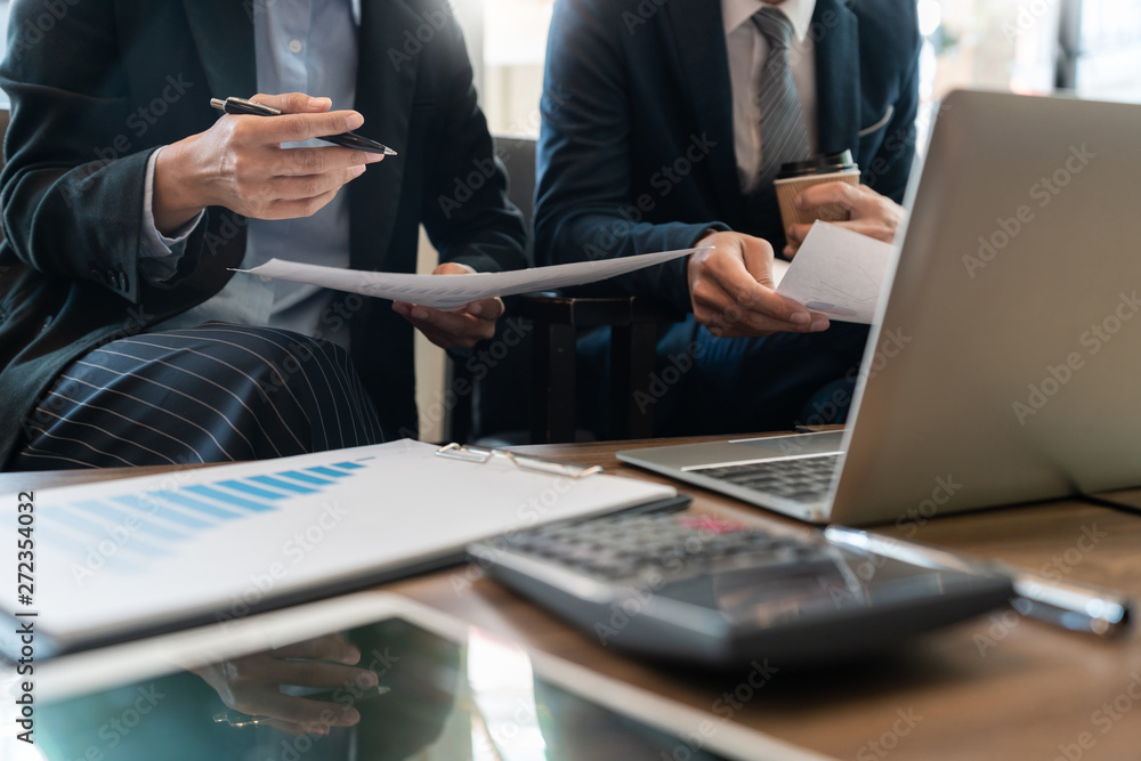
**Question:** How much distance separates the camera from the black calculator?
[1] 0.401 m [2] 0.840 m
**Answer:** [1]

**Question:** how long the black calculator is?
[1] 0.085 m [2] 0.183 m [3] 0.124 m [4] 0.269 m
**Answer:** [2]

**Question:** Whats the length of the white document at <459, 283>
[1] 0.274 m [2] 0.575 m
**Answer:** [1]

**Question:** Which lies at a shorter distance from the camera: the white document at <459, 283> or the metal clipboard clip?
[1] the white document [2] the metal clipboard clip
**Answer:** [2]

